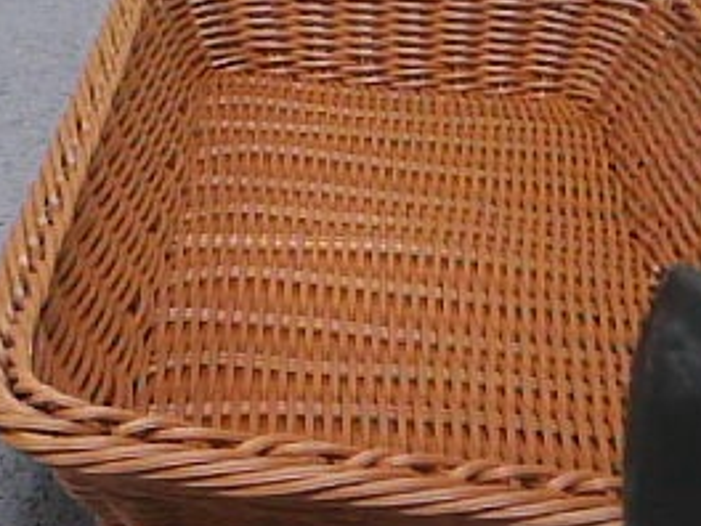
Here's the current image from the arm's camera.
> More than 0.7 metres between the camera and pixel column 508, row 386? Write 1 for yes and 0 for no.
0
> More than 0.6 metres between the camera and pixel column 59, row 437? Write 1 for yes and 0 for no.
0
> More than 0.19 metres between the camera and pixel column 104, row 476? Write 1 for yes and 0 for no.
1
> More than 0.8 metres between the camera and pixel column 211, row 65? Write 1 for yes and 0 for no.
0
